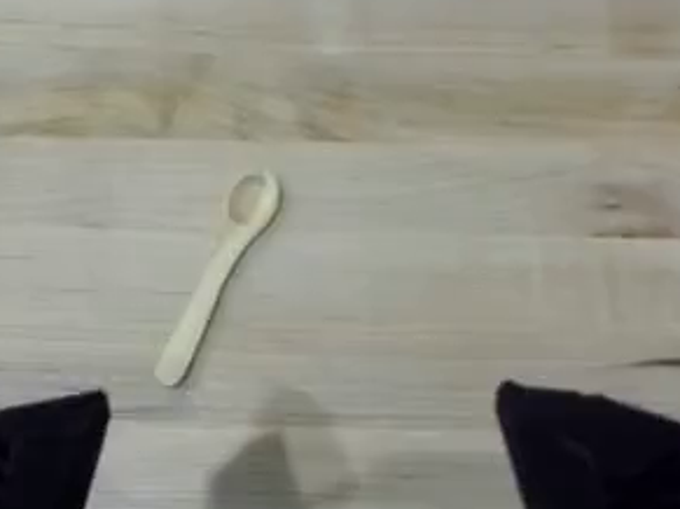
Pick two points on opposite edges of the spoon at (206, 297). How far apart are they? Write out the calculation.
Real span ≈ 11.1 cm
Endpoints: (163, 384), (268, 173)
Span in pixels = √((268 − 163)² + (384 − 173)²) = 236 px
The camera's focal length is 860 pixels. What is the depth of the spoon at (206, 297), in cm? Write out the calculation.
Distance from the camera = focal length × real span / span in pixels = 860 × 11.1 / 236 = 40.4 cm
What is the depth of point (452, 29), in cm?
41.9
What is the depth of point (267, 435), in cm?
38.3
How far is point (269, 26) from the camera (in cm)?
42.4
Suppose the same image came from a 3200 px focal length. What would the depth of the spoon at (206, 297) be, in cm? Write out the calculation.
Distance from the camera = focal length × real span / span in pixels = 3200 × 11.1 / 236 = 150.5 cm
